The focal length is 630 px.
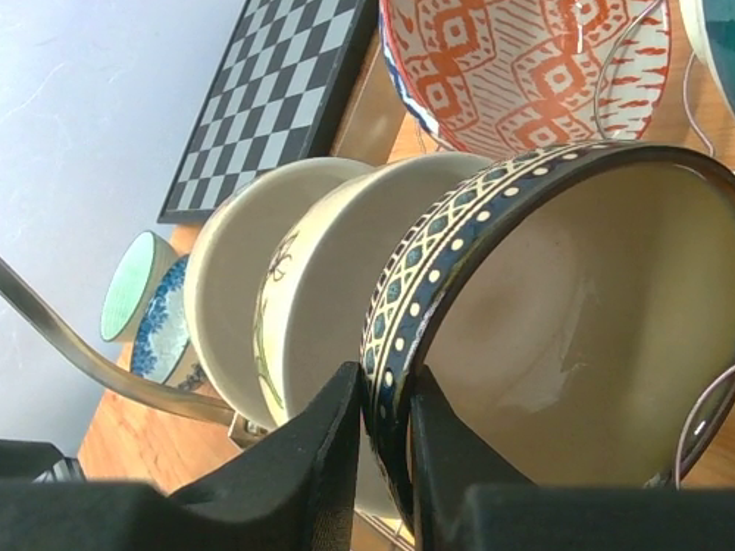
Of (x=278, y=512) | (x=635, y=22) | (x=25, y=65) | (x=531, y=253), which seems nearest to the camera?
(x=278, y=512)

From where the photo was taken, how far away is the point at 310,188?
9.64 inches

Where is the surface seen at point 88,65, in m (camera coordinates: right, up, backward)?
(-0.308, 0.233, -0.730)

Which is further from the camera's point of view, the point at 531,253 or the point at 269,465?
the point at 531,253

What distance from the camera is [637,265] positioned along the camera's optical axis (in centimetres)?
17.5

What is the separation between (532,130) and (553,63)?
0.032 meters

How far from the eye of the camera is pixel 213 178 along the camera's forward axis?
2.134ft

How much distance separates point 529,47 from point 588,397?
0.511ft

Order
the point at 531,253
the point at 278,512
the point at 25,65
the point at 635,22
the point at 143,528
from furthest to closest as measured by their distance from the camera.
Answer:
the point at 25,65 > the point at 635,22 > the point at 531,253 > the point at 278,512 > the point at 143,528

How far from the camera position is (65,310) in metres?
0.759

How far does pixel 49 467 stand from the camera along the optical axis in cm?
40.5

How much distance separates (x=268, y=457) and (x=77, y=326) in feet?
2.472

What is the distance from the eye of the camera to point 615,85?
0.820ft

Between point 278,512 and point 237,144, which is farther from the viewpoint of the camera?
point 237,144

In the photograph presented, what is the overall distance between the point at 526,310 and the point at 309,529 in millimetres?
120

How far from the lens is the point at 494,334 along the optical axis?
17.5 cm

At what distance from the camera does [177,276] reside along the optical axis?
21.49 inches

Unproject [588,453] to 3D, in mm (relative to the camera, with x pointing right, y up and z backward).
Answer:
(67, -54, -185)

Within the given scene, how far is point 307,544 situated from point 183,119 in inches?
30.68

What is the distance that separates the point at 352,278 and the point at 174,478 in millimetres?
415

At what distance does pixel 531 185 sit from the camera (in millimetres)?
124

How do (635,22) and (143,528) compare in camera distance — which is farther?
(635,22)

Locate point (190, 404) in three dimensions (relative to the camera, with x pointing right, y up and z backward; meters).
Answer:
(-0.083, -0.062, -0.305)
